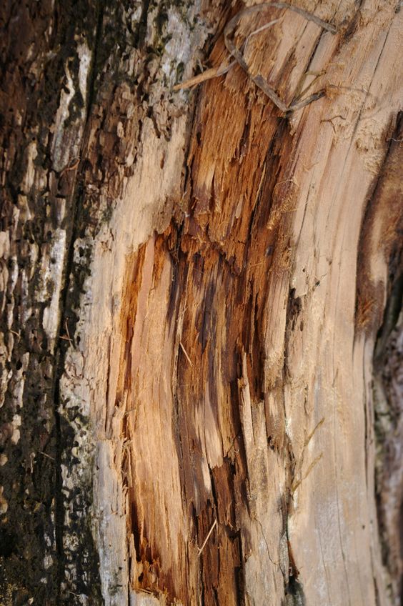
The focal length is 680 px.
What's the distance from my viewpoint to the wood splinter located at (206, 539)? 402 millimetres
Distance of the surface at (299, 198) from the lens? 396 millimetres
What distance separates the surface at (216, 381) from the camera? 405 millimetres
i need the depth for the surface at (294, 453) 413 millimetres
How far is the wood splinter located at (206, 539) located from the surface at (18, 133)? 250 millimetres
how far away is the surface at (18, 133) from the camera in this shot 339 millimetres
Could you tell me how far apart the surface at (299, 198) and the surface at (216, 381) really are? 117 millimetres
